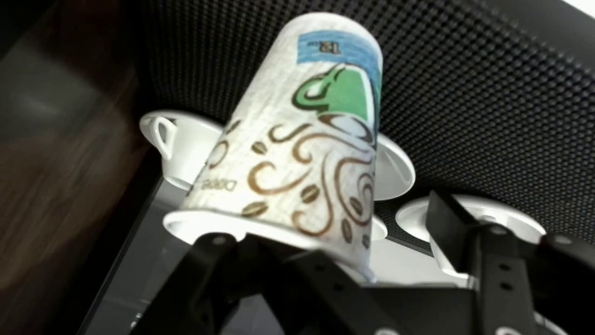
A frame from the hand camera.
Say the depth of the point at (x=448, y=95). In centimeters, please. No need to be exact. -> 19
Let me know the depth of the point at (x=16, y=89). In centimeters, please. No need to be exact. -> 16
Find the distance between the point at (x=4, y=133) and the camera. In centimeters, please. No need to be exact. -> 16
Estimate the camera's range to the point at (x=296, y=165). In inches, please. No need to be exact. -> 5
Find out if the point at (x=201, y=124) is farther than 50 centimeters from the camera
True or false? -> false
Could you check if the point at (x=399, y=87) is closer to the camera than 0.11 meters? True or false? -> false
